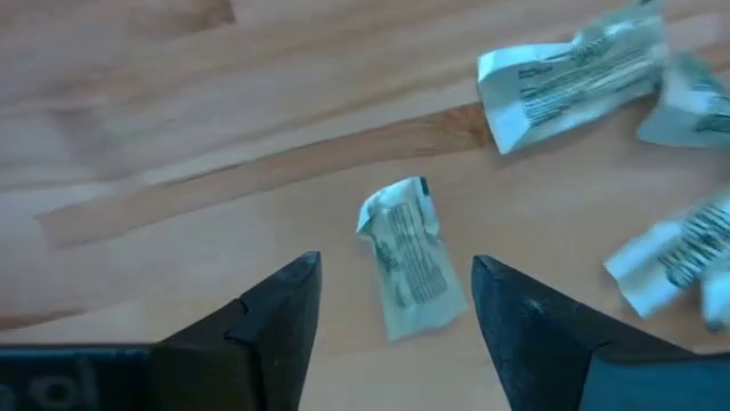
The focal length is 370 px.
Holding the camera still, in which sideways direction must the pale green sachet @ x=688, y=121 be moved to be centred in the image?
Left

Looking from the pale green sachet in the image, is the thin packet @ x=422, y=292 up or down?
Down

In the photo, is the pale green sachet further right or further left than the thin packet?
Right

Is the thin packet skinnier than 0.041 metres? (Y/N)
Y

